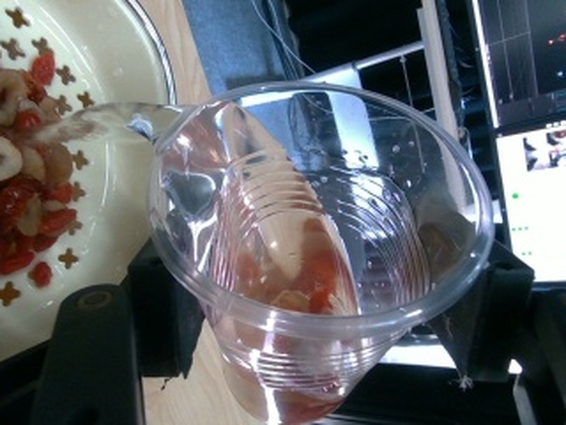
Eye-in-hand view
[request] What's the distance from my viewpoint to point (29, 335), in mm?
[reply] About 118 millimetres.
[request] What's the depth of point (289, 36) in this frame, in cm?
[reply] About 194.9 centimetres.
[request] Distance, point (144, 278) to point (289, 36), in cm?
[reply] About 208.6 centimetres.
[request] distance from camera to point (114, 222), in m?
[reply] About 0.147 metres.
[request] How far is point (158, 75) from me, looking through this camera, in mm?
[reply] About 153 millimetres.
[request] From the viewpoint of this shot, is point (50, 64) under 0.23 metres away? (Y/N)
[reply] Y.
